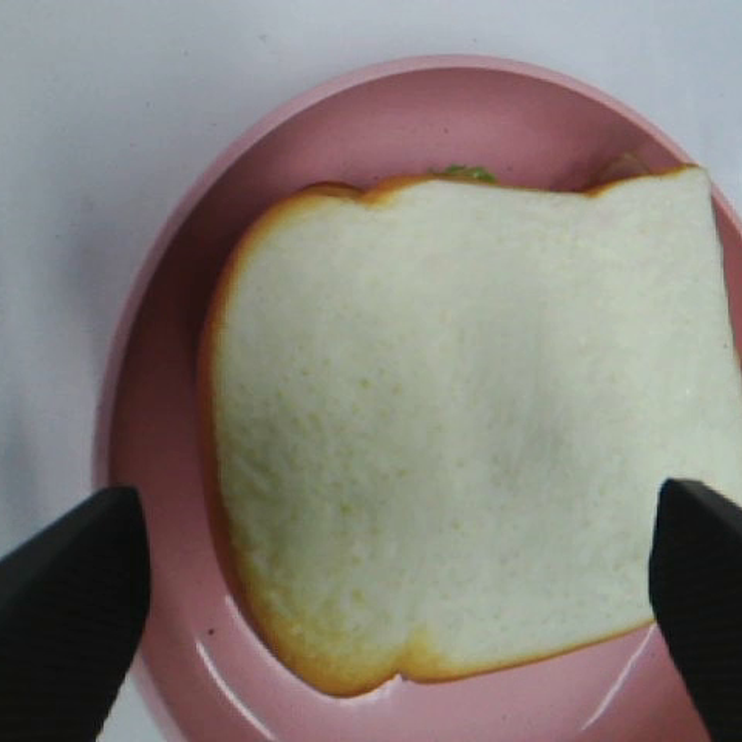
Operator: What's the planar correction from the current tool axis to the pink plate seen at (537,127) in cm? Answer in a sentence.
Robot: The lateral and vertical move bringing the gripper in line with the pink plate is 4.1cm right and 5.1cm up.
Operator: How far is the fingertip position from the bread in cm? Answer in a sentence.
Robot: The bread is located 6.8cm from the end effector's fingertips.
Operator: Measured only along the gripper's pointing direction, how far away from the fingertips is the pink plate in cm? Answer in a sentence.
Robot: Moving straight along its axis, the tool tip reaches the level of the pink plate after 12.3cm.
